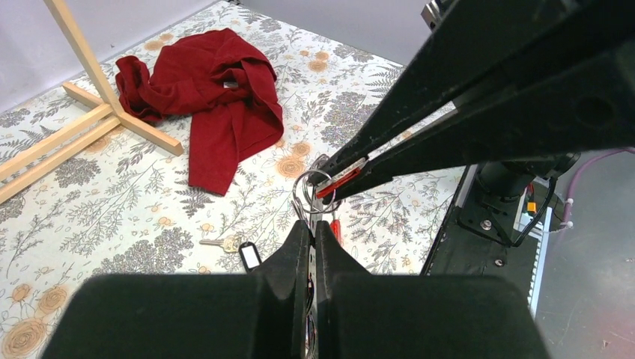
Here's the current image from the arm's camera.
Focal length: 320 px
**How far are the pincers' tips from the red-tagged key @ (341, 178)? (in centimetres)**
2.9cm

